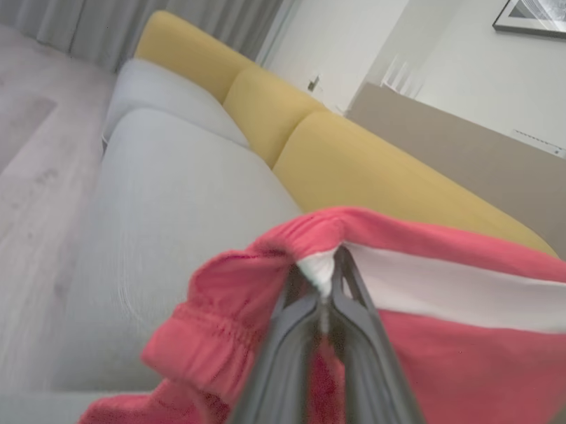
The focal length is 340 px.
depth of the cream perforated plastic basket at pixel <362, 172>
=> Not in frame
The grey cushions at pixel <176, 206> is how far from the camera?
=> Around 0.71 metres
